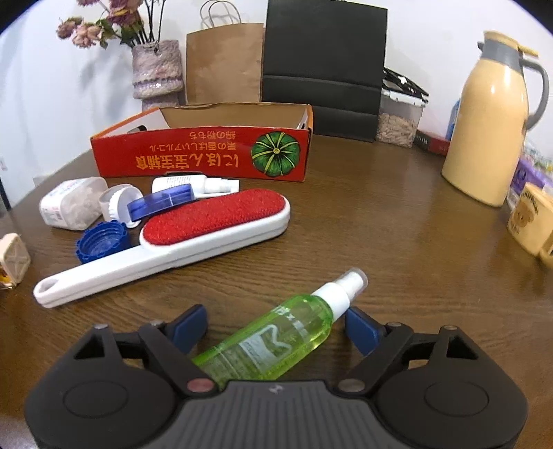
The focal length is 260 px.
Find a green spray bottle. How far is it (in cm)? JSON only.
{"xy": [277, 342], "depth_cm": 10.8}
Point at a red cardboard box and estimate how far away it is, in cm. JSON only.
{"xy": [204, 155], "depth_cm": 30.0}
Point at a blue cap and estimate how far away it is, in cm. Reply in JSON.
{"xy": [102, 241], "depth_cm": 19.4}
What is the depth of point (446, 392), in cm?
4.6
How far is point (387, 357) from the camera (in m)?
0.068
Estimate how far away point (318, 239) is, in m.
0.229
